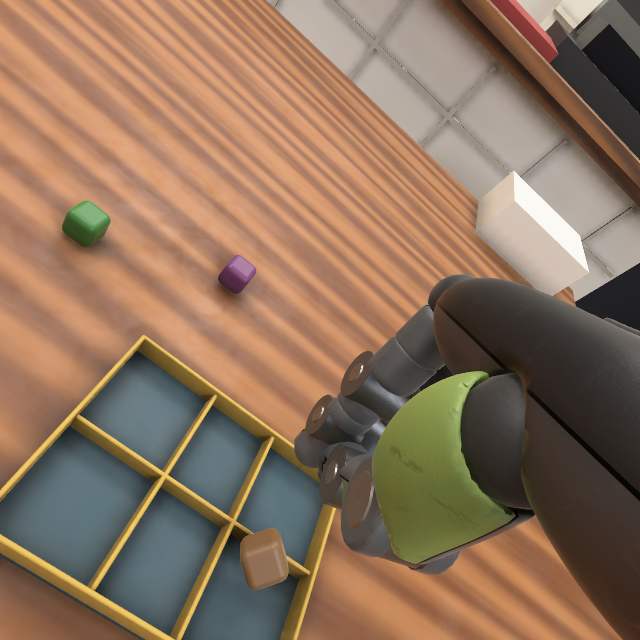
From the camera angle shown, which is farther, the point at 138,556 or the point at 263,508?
the point at 263,508

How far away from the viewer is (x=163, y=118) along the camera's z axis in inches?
21.16

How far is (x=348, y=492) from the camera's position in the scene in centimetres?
12.4

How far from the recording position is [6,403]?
294 millimetres

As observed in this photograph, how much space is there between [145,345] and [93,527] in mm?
123

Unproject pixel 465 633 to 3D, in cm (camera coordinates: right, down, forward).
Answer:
(12.1, 26.0, 40.5)

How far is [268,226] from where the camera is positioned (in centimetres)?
54.6

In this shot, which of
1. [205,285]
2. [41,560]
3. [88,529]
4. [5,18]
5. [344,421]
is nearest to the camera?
[344,421]

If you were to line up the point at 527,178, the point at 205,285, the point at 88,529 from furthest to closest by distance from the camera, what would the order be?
1. the point at 527,178
2. the point at 205,285
3. the point at 88,529

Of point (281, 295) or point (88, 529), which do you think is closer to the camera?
point (88, 529)

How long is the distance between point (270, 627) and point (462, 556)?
0.217 metres

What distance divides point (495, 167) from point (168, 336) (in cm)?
108.1

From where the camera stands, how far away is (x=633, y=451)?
6.1 centimetres

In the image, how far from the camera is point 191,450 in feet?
1.121

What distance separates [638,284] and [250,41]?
1.219 m

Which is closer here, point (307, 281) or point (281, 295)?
point (281, 295)

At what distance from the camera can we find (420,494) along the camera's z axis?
9.3cm

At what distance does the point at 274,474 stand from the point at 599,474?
33.1 centimetres

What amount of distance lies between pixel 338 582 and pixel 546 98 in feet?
3.492

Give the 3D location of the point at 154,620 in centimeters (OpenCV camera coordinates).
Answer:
(-9.3, 16.9, 27.4)

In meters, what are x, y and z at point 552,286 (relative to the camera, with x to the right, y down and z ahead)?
(0.447, -0.064, 0.939)

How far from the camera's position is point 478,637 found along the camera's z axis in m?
0.411

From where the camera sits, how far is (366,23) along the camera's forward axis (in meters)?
1.120
